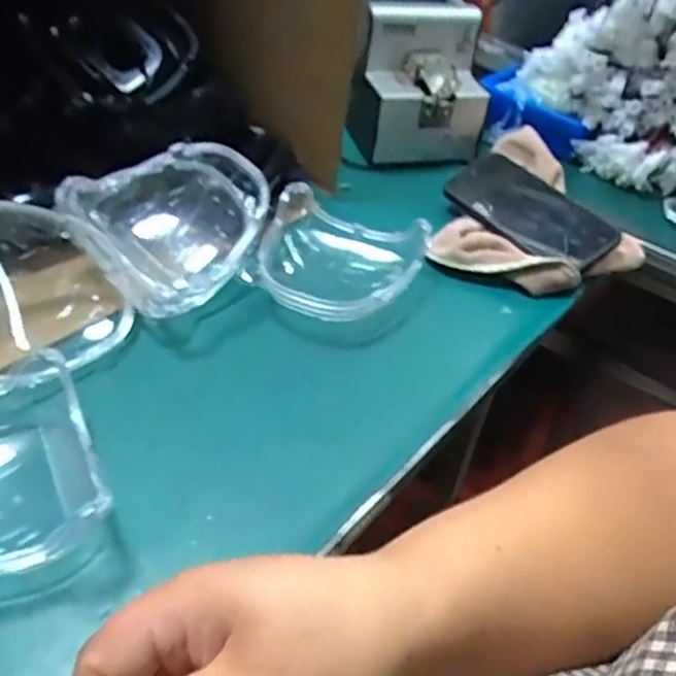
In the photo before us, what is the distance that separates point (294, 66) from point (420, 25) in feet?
0.47

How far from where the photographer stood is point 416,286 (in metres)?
0.61

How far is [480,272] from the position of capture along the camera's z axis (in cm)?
61.6

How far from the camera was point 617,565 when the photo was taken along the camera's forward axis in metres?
0.30

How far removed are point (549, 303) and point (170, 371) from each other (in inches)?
12.55

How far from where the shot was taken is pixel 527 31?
0.90 metres

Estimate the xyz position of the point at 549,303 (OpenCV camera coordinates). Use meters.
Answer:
(0.180, -0.029, 0.594)

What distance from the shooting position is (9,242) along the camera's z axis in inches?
19.78

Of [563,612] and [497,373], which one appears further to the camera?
[497,373]

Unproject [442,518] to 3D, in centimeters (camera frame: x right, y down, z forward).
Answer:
(4.6, 7.9, 30.4)

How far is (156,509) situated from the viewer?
42.7 cm

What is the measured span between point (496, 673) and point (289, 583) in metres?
0.10

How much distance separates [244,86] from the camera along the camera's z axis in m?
0.66

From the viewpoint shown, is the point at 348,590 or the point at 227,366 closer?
the point at 348,590

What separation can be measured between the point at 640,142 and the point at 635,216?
0.09 m

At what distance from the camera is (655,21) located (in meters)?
0.69

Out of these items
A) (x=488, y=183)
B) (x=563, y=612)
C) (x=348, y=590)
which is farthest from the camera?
(x=488, y=183)

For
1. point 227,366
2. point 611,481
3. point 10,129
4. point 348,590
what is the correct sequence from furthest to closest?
1. point 10,129
2. point 227,366
3. point 611,481
4. point 348,590

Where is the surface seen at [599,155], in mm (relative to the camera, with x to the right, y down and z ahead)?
(286, -200, 764)

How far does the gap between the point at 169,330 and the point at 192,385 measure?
0.06m

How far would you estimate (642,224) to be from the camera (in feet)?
2.31

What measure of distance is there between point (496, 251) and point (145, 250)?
30.0 cm

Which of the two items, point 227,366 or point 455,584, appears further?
point 227,366
